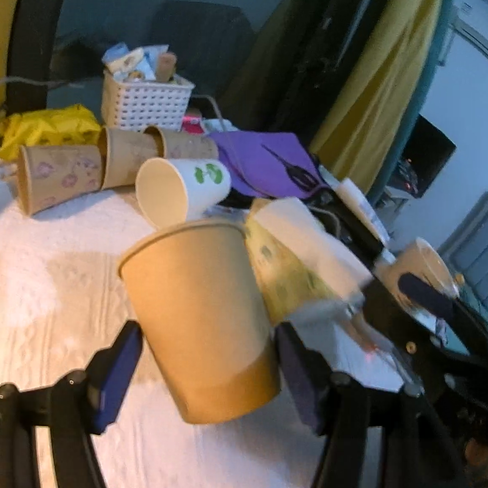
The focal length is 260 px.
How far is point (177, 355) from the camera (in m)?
0.097
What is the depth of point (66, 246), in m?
0.210
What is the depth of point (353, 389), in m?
0.064
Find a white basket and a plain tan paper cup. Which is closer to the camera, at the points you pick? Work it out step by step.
White basket: pixel (145, 99), depth ≈ 25.1 cm
Plain tan paper cup: pixel (205, 319), depth ≈ 9.6 cm
Comparison: 9.6 < 25.1
Closer to the camera: plain tan paper cup
